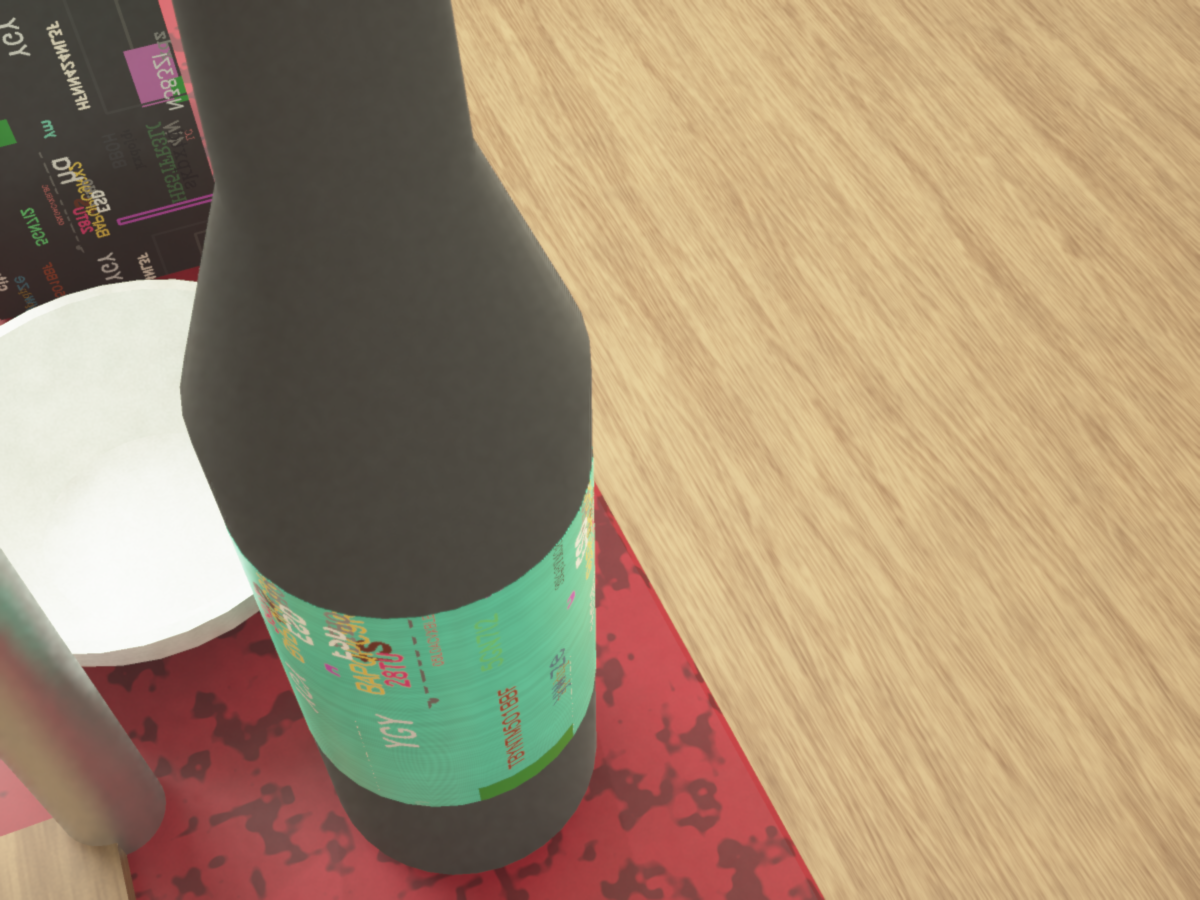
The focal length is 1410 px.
> How far into the scene is the surface at (194, 711), counting from the camera in centimetres?
about 32.4 centimetres
> How far into the scene is the surface at (841, 664), counting from the camera in centimetres?
about 136.2 centimetres
> How far into the scene is the surface at (440, 749), counting from the camera in centimetres?
about 24.7 centimetres
> How far into the scene is the surface at (597, 321), counting from the camera in centimetres?
about 161.3 centimetres
> How far into the scene is the surface at (284, 610), counting from the camera in centimetres?
about 21.7 centimetres
> How far into the scene is the surface at (262, 191), counting from the camera in centimetres?
about 15.8 centimetres
> Please give distance of the surface at (841, 664) from the surface at (328, 429). Report lengths in centimetres.
about 123.1 centimetres
> Compute the depth of the surface at (328, 429) in camera coordinates. Report lengths in centimetres.
about 17.9 centimetres
